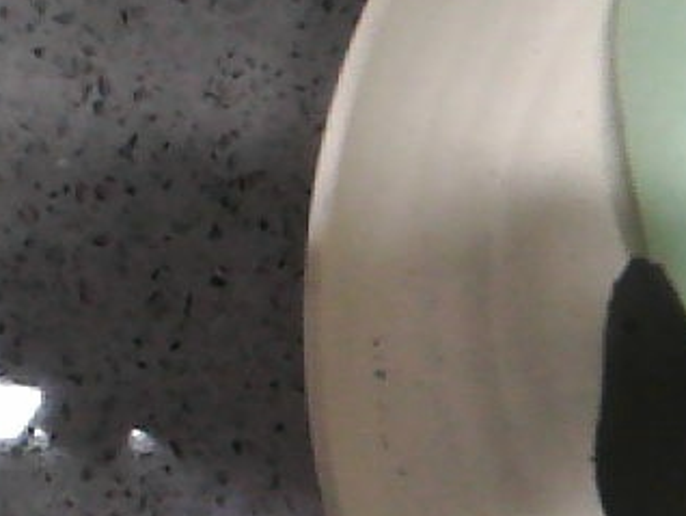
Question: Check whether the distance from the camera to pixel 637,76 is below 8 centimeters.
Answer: no

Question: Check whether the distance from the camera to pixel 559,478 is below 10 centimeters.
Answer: no

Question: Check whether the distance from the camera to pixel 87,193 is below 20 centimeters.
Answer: yes

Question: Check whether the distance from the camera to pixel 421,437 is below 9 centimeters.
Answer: no

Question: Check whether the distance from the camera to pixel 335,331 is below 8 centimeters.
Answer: no

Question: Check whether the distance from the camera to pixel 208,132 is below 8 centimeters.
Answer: no

